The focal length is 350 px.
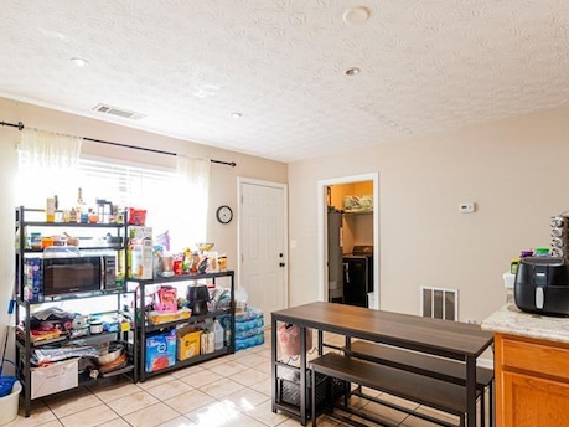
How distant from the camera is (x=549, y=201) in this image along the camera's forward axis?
3.14 m

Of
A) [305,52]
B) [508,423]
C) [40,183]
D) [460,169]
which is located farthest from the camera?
[460,169]

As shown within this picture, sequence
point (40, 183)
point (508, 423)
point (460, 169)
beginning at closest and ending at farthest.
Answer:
point (508, 423) → point (40, 183) → point (460, 169)

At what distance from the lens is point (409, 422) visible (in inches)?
91.5

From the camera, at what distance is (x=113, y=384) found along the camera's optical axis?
122 inches

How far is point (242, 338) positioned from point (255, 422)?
1638mm

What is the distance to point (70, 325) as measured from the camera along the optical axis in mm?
2851

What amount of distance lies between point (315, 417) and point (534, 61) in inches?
110

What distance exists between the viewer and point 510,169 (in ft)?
11.1

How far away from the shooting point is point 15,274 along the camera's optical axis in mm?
2881

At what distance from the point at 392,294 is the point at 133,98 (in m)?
3.46

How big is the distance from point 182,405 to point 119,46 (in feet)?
8.39

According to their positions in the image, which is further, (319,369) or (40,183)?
(40,183)

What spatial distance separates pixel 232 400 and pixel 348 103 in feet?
8.74

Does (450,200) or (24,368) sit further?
(450,200)

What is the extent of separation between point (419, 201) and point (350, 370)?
2.46 metres

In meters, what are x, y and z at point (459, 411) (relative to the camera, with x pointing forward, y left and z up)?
(1.69, -0.89, -1.01)

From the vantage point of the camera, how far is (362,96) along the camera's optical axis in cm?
290

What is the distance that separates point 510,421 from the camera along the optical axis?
148 cm

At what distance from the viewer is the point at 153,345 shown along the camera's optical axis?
3198 millimetres

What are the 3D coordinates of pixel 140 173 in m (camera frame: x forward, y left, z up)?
(3.78, 1.53, 0.42)

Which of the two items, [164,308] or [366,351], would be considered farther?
[164,308]

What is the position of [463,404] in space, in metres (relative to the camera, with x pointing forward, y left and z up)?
(1.74, -0.94, -1.00)
